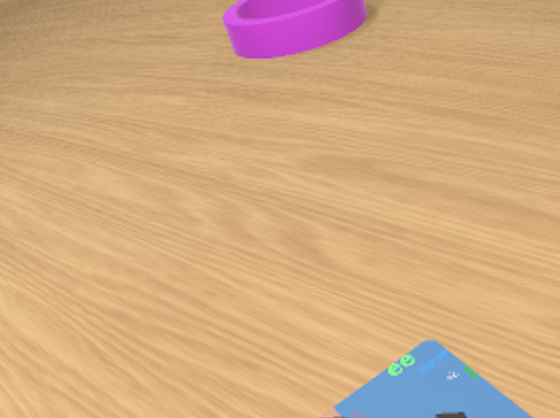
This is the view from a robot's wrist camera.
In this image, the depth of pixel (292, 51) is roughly 377 mm.
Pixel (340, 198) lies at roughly 237 mm from the camera.
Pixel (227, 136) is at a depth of 310 mm.
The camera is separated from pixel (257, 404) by 169 mm.
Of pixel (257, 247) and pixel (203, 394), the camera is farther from pixel (257, 247).
